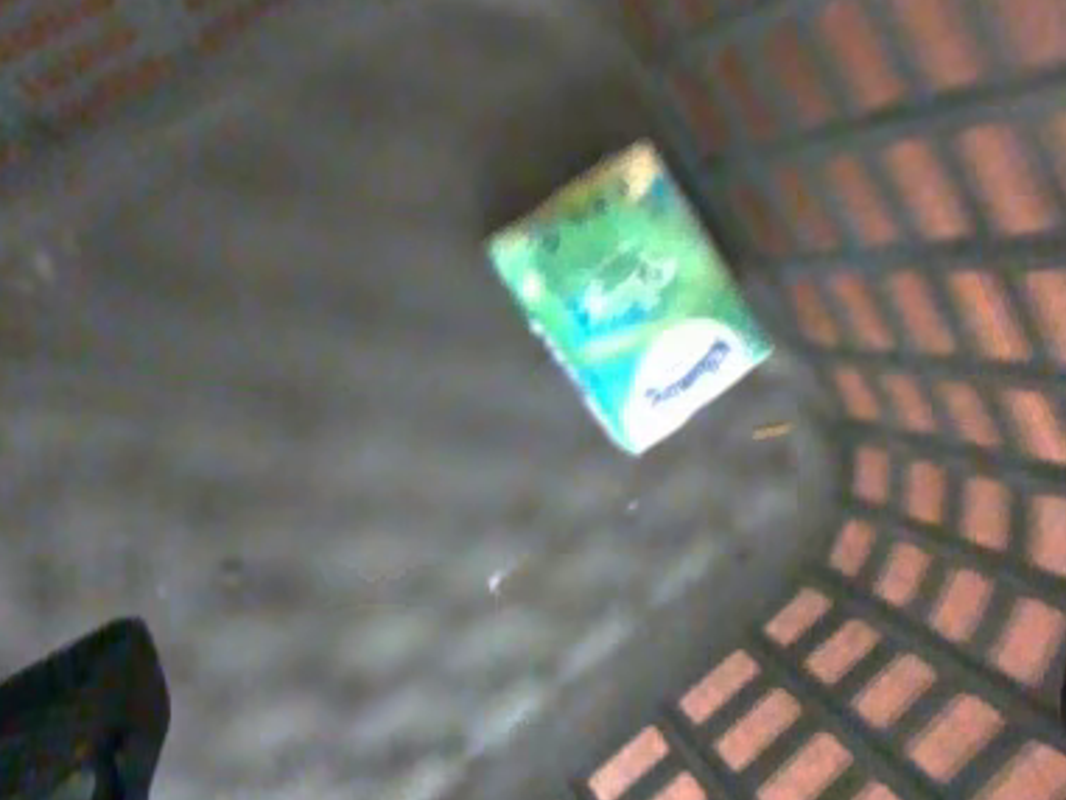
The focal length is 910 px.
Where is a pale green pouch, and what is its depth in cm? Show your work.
Pixel: (608, 267)
Edge pixels: (562, 189), (700, 407)
Apparent span = sqrt((700 - 562)^2 + (407 - 189)^2) = 258 px
True span: about 7.6 cm
Distance from the camera = focal length * true span / apparent span = 910 * 7.6 / 258 = 26.8 cm
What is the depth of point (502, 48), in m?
0.261
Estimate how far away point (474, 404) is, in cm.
27.6
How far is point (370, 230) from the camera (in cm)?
26.0
